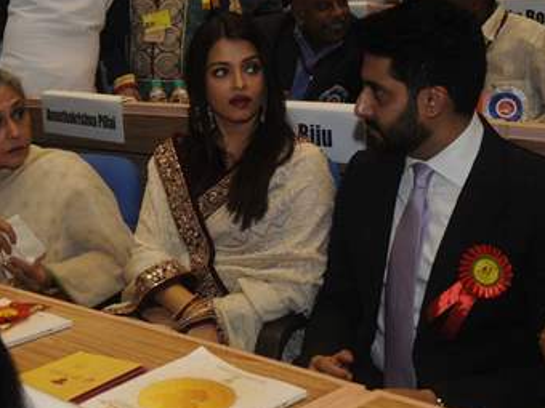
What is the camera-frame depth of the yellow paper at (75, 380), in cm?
189.7
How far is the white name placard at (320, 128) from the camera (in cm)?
290.8
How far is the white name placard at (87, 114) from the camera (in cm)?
356.6
